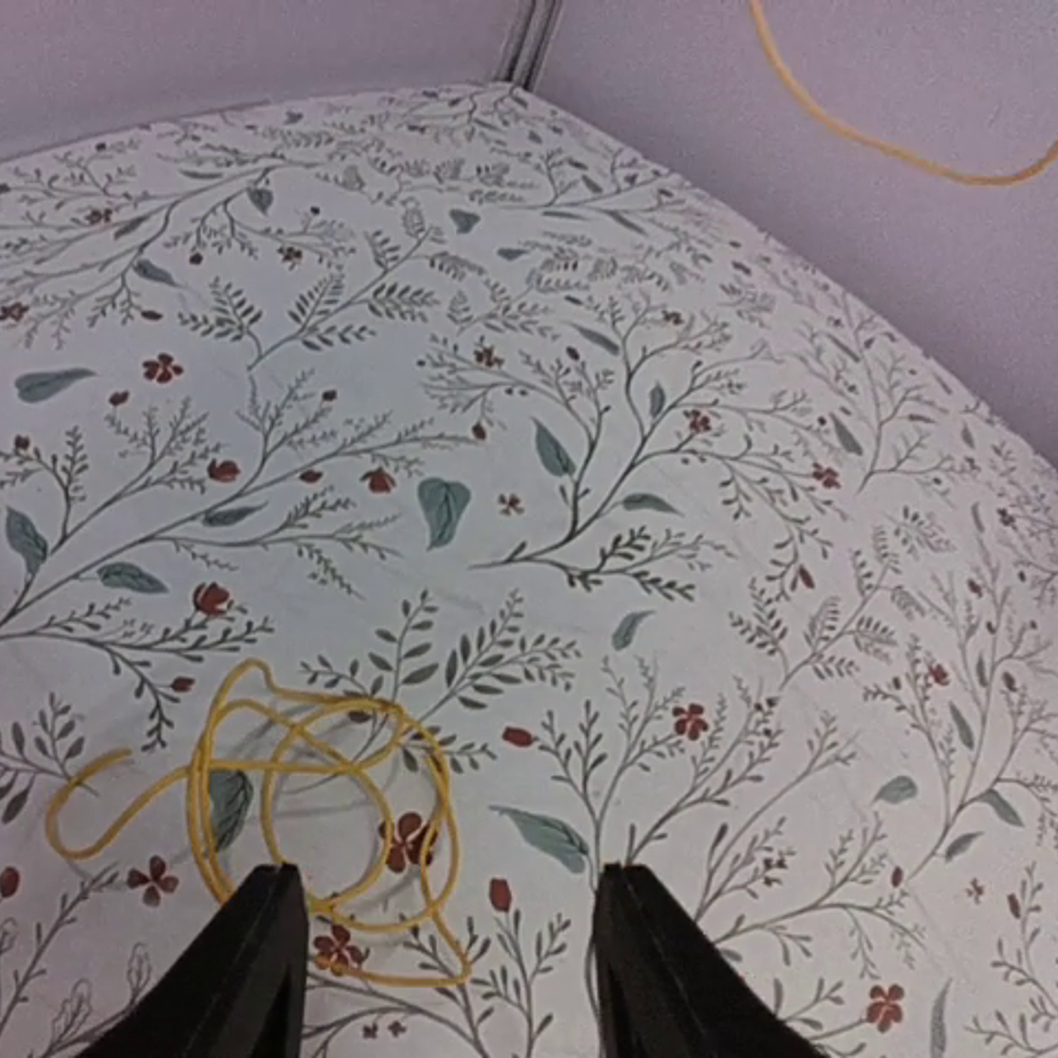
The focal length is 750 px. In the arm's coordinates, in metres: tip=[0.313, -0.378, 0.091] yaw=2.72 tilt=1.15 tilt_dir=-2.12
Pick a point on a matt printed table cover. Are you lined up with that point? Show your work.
Matt printed table cover: pixel (408, 397)
Going straight down, the gripper lands at: (350, 963)
Error right in the image ~ 0.010 m
Error up in the image ~ 0.213 m
Image right, in the arm's axes = (cos(yaw), sin(yaw)) = (cos(2.72), sin(2.72)) = (-0.912, 0.409)
Image up, in the arm's axes = (-sin(yaw), cos(yaw)) = (-0.409, -0.912)
Move = error right * image right + error up * image up = 0.010 * (-0.912, 0.409) + 0.213 * (-0.409, -0.912) = (-0.096, -0.190) m
Target = tip + move = (0.313, -0.378) + (-0.096, -0.190) = (0.217, -0.568) m
Length of the move = sqrt((-0.096)**2 + (-0.190)**2) = 0.213 m
Lined up (within 0.02 m)? 0.213 >= 0.02, so no
